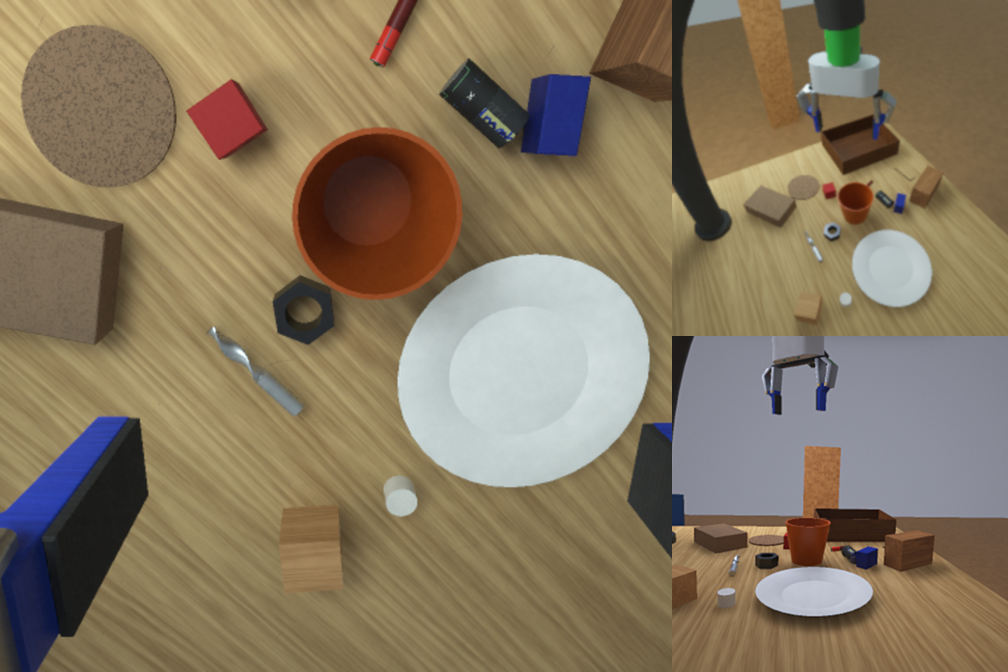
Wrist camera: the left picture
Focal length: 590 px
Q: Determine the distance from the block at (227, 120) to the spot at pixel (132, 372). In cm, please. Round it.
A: 19 cm
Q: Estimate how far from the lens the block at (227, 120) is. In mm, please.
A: 343 mm
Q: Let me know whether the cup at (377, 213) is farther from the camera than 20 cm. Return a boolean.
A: true
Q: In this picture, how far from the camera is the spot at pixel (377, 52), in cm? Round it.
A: 35 cm
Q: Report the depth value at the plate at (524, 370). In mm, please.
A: 428 mm
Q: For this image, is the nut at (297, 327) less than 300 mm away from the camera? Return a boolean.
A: false
